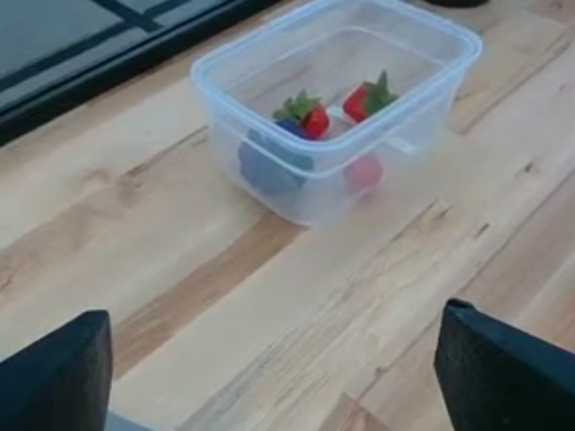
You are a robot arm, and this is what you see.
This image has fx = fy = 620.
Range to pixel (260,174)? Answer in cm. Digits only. 39
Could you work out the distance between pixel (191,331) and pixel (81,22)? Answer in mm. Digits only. 2276
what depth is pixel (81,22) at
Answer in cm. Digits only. 234
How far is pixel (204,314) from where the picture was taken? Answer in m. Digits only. 0.36
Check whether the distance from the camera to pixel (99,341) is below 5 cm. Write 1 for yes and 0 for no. 0
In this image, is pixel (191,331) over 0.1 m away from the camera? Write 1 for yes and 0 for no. 1
